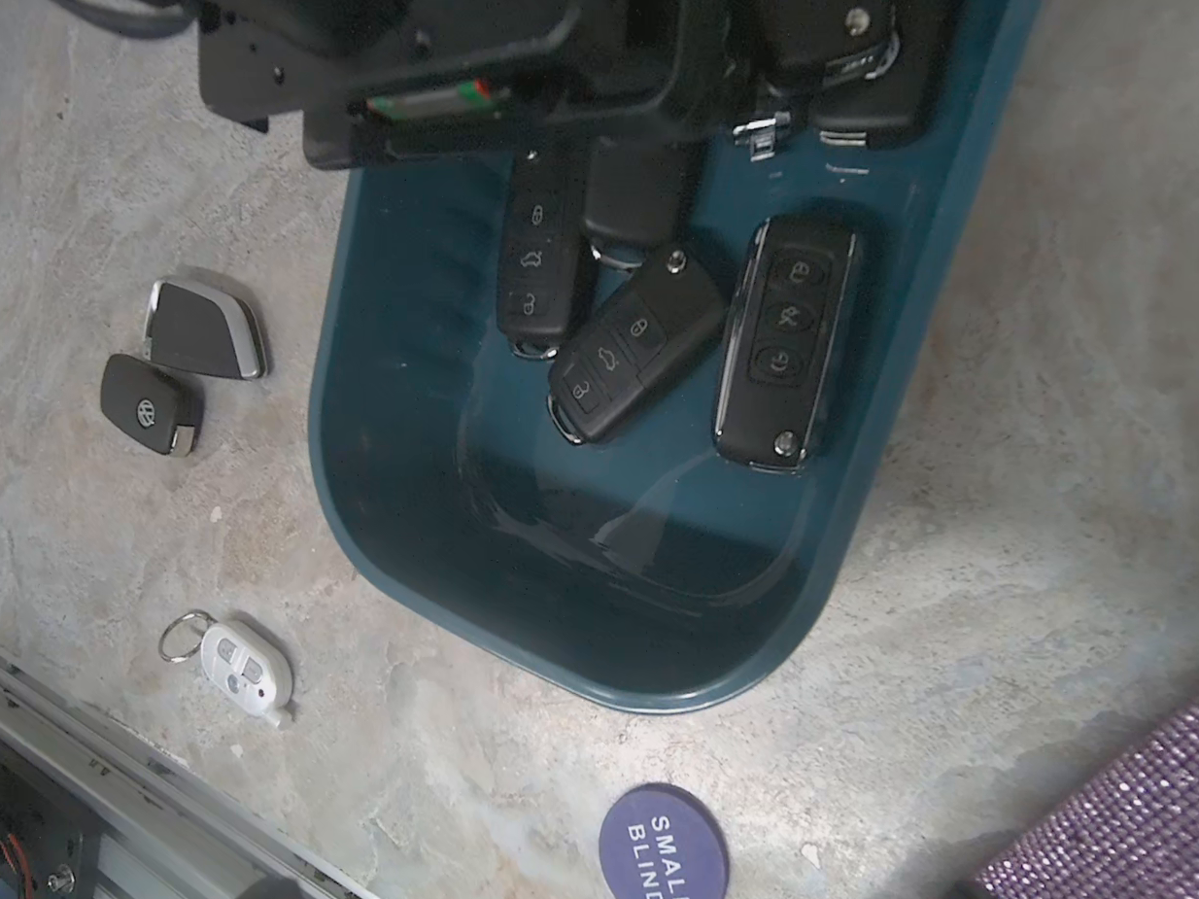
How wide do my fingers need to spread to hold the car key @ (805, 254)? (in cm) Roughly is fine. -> I'd estimate 3 cm.
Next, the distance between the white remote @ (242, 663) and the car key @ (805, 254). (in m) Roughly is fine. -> My estimate is 0.30 m.
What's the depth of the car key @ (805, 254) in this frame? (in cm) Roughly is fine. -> 19 cm or so.
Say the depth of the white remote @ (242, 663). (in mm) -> 313 mm from the camera.
